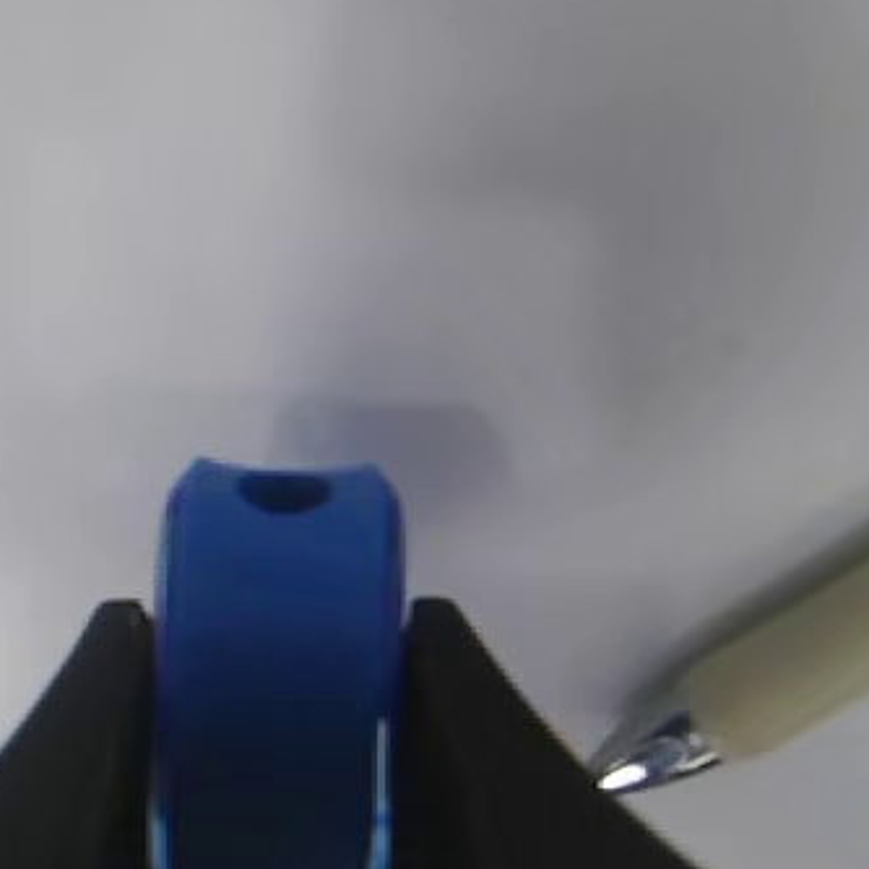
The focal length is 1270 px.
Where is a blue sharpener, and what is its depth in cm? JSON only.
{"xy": [282, 568], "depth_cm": 9.9}
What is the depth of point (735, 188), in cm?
12.1
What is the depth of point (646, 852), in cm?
7.7
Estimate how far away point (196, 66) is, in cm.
12.1
